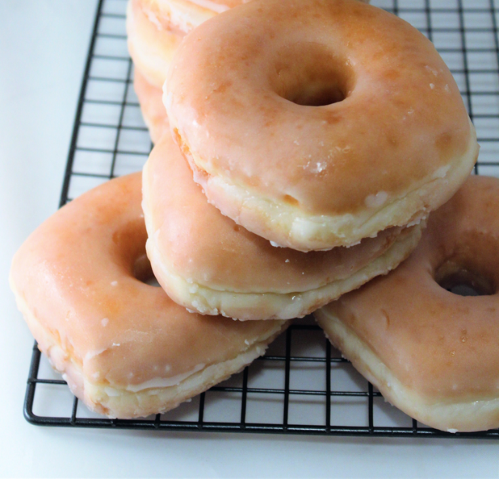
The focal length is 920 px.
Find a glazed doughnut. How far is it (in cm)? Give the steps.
Location: (121, 311)
Edge pixels: (38, 229), (201, 390)
Size in pixels = sqrt((201 - 38)^2 + (390 - 229)^2) = 229 px
Actual size: about 7.3 cm
Distance from the camera = focal length * actual size / size in pixels = 920 * 7.3 / 229 = 29.3 cm
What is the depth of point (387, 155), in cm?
25.8
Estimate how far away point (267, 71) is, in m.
0.277
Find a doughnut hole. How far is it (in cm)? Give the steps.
Location: (311, 75)
Edge pixels: (275, 67), (353, 84)
Size in pixels = sqrt((353 - 275)^2 + (84 - 67)^2) = 80 px
Actual size: about 2.5 cm
Distance from the camera = focal length * actual size / size in pixels = 920 * 2.5 / 80 = 28.8 cm
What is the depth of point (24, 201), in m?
0.370
